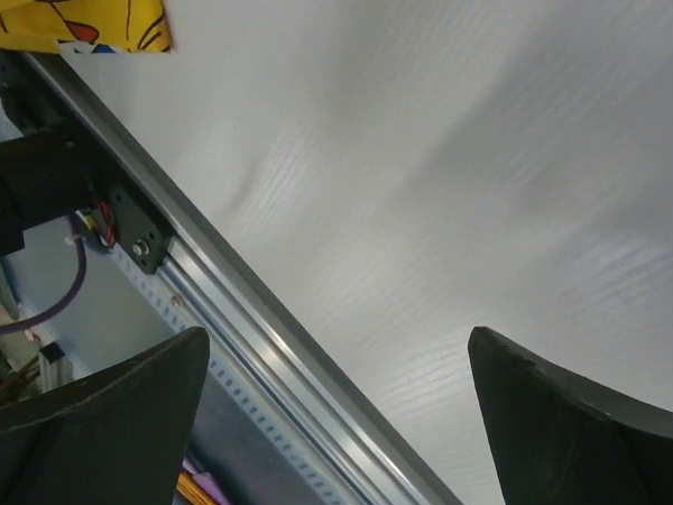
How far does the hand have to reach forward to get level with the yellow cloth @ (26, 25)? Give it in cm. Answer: That'd be 19.7 centimetres.
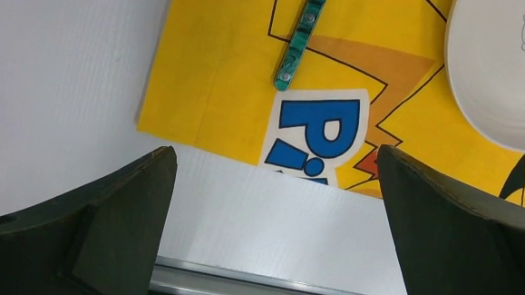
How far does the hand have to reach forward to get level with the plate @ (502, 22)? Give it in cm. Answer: That'd be 14.8 centimetres.
